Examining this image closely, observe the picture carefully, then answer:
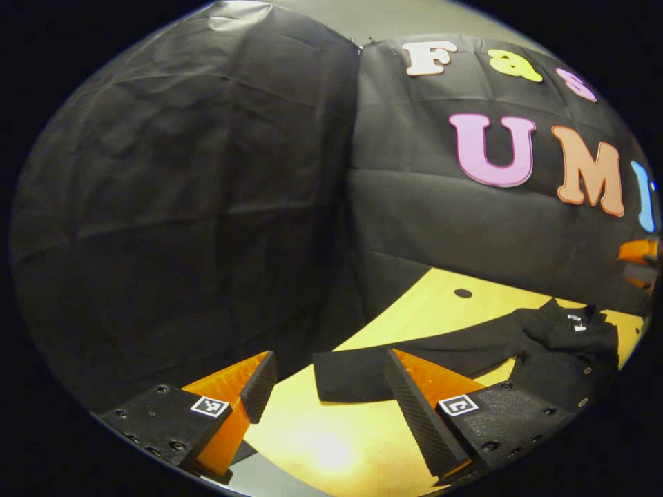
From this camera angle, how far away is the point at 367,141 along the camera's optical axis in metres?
0.809

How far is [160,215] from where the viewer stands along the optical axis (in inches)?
12.21

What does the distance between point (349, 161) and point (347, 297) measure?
2.235ft

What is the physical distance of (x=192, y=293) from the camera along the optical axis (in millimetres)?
390

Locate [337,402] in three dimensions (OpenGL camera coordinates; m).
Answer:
(0.008, -0.233, -0.224)

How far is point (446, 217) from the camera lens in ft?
2.187

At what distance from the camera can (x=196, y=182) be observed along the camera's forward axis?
0.358 m

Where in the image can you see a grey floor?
(264, 480)

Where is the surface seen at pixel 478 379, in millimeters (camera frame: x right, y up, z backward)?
(232, -233, -224)

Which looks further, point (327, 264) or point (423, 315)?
point (327, 264)

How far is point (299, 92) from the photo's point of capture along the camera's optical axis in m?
0.517

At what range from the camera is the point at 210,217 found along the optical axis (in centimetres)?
40.4

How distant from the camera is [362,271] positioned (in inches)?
37.34

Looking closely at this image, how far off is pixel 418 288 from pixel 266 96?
719 millimetres

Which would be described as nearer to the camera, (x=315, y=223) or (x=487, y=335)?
(x=487, y=335)

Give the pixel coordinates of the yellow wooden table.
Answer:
(319, 442)

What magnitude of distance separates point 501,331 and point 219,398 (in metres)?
0.480

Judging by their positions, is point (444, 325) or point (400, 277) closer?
point (444, 325)

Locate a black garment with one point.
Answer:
[547, 348]

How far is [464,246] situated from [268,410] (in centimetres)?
73.1
